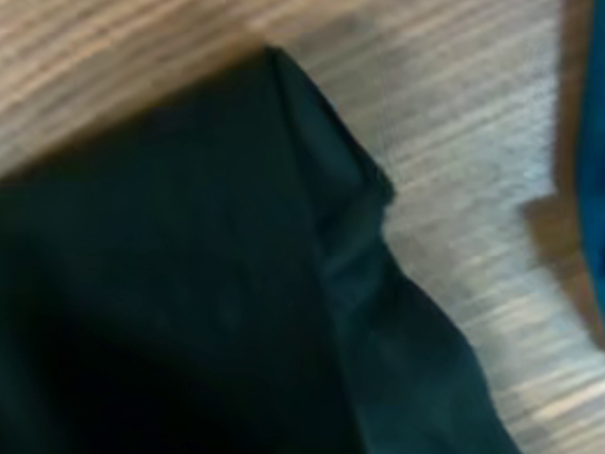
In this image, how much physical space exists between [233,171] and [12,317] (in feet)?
0.200

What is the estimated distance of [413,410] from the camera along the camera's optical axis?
182 mm

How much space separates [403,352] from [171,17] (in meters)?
0.091

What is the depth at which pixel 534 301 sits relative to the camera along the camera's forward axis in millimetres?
197

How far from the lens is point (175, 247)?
16.3cm

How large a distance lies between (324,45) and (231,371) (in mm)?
73

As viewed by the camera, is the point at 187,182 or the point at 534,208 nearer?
the point at 187,182

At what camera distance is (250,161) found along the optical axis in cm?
16.0

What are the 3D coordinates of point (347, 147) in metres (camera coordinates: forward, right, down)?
(0.165, 0.009, -0.016)

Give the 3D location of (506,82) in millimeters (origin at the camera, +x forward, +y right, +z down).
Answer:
(173, 44, -31)

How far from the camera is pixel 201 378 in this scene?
0.168m

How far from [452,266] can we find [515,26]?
56 mm

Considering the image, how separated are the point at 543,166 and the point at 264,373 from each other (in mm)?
80

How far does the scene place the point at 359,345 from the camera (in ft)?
0.572

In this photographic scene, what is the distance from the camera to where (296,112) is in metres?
0.160

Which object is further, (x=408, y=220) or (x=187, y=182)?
(x=408, y=220)

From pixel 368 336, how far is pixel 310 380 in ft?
0.059

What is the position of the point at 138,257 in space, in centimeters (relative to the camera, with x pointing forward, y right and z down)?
(16.4, -3.6, 0.7)

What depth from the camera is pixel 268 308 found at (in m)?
0.165

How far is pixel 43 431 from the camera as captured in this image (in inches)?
6.71
